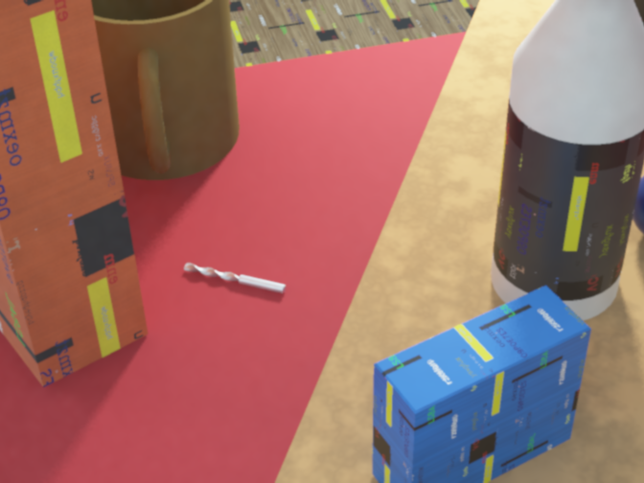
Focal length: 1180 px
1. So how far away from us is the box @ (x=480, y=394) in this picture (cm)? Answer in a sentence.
Along the camera's viewing axis, the box @ (x=480, y=394) is 44.9 cm out.
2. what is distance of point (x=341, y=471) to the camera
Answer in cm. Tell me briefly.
The distance from the camera to point (x=341, y=471) is 50.0 cm.
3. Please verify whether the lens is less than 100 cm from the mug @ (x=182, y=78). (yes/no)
Yes
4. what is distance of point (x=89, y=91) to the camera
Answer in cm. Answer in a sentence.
From the look of it, point (x=89, y=91) is 46.4 cm from the camera.
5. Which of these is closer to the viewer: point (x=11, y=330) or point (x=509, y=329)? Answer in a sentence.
Checking point (x=11, y=330) against point (x=509, y=329), the one with less depth is point (x=509, y=329).
